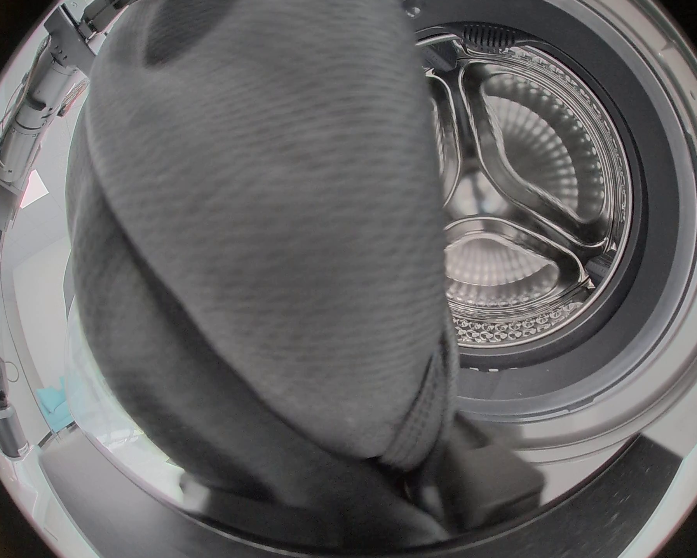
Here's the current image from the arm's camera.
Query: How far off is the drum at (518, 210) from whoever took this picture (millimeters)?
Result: About 257mm.
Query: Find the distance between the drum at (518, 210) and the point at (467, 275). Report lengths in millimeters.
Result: About 164mm.
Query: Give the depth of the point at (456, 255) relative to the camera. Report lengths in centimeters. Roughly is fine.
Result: About 37cm.
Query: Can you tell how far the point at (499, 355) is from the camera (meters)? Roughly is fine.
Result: About 0.16m.
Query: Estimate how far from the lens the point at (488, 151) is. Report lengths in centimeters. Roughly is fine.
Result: About 25cm.
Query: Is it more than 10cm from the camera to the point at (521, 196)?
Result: Yep.
